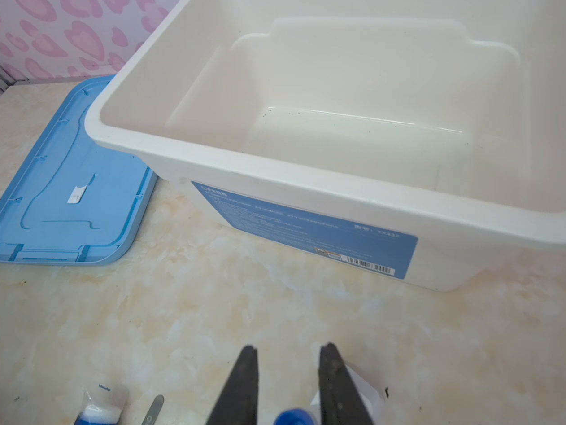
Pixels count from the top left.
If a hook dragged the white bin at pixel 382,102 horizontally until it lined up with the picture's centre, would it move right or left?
Left

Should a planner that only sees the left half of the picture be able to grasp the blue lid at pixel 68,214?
Yes

